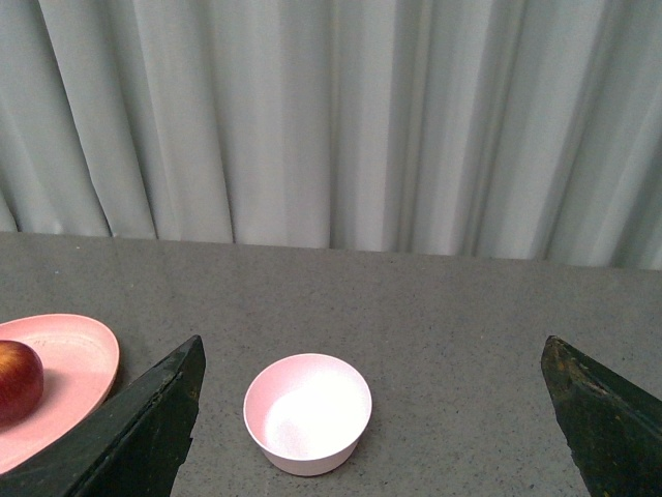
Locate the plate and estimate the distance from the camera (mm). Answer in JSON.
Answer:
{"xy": [71, 361], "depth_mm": 477}

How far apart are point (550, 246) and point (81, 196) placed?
0.825 meters

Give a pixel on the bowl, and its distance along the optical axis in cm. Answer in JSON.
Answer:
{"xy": [307, 412], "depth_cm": 42.3}

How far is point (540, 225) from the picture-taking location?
680mm

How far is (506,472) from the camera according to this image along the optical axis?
0.368 m

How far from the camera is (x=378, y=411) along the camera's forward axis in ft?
1.403

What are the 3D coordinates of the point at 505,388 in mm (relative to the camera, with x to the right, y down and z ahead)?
(191, 149, 451)

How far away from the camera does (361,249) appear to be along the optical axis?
0.736 meters

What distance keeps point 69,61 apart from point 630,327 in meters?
0.841

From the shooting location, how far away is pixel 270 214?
705 millimetres

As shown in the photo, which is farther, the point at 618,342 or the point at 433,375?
the point at 618,342

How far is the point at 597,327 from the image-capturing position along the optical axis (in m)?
0.542

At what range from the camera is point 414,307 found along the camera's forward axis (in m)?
0.577

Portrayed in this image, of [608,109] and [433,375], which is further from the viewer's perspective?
[608,109]

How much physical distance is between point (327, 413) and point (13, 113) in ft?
2.094

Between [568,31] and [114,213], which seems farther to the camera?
[114,213]

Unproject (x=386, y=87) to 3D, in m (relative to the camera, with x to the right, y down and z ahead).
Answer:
(0.077, -0.234, 0.580)

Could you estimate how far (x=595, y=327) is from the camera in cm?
54.2

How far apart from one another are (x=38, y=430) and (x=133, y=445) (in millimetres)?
439
